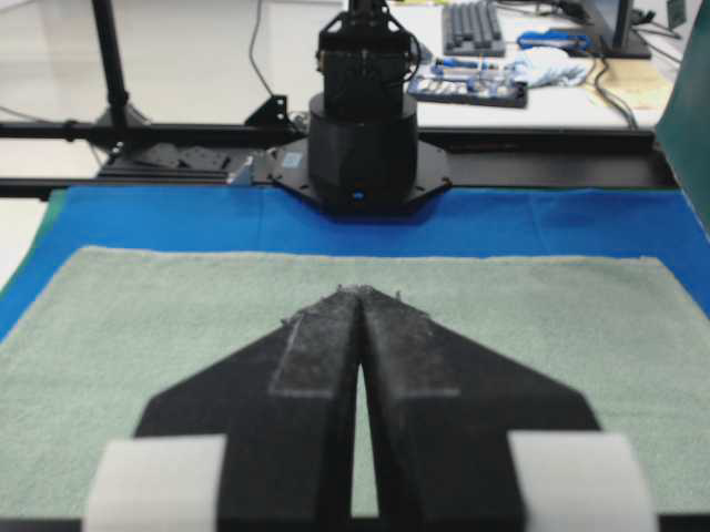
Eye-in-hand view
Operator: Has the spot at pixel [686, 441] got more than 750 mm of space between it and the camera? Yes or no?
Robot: no
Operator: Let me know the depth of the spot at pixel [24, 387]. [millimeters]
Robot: 471 mm
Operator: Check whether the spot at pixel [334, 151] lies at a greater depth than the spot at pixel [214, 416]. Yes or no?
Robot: yes
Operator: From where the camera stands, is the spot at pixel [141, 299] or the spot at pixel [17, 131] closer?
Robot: the spot at pixel [141, 299]
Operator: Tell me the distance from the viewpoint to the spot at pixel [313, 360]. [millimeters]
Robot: 105 mm
